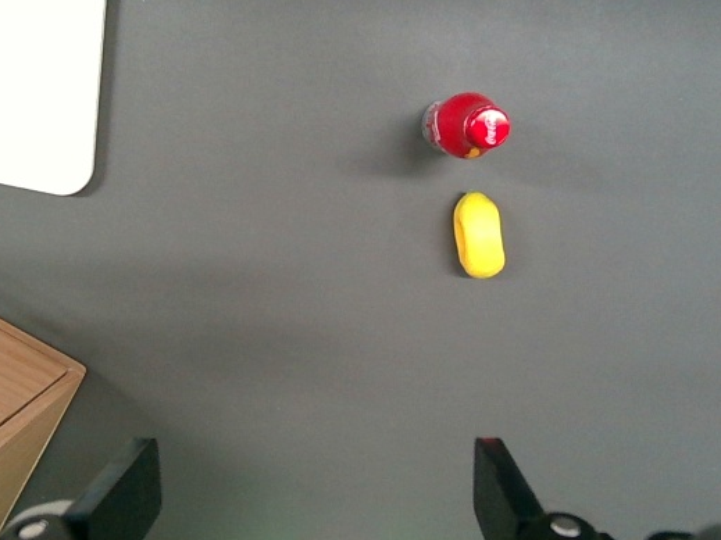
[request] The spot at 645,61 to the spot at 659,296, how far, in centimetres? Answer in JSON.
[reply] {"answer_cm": 24}
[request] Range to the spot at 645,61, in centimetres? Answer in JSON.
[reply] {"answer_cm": 51}
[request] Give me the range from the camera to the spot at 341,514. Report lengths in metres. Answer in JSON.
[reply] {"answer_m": 0.64}
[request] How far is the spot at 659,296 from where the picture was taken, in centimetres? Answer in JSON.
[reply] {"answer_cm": 58}
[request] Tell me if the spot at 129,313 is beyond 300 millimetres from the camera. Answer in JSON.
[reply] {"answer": true}
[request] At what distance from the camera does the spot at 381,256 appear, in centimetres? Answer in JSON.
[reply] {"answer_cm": 56}
